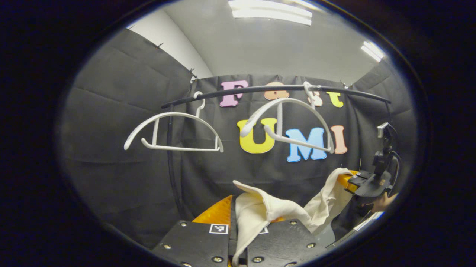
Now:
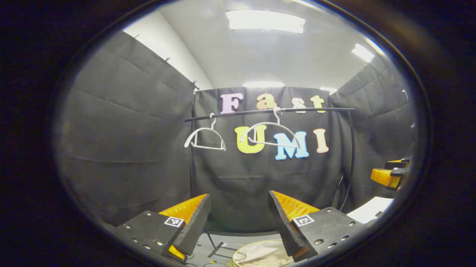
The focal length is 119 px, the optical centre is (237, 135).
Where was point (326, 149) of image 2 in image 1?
[345, 150]
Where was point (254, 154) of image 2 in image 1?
[260, 155]
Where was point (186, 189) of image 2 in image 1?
[176, 195]
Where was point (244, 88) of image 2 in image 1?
[250, 75]
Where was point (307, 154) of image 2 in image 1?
[324, 155]
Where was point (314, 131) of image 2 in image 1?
[332, 128]
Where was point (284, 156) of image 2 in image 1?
[297, 158]
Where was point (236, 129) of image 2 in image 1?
[239, 123]
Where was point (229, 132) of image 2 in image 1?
[230, 127]
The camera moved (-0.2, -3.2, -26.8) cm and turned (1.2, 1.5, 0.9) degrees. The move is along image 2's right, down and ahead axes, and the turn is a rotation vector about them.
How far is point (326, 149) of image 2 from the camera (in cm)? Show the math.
In image 1: (345, 150)
Lens distortion: too large to triangulate
Depth by eye ≈ 100.2 cm
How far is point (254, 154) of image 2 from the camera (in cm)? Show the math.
In image 1: (260, 155)
Lens distortion: small
With the camera's turn undone = (260, 155) rotated by (-1.2, -1.5, -0.9) degrees = (257, 157)
Parallax in x = 257 - 254 = 3 px, too small to triangulate
Depth by eye ≈ 115.6 cm
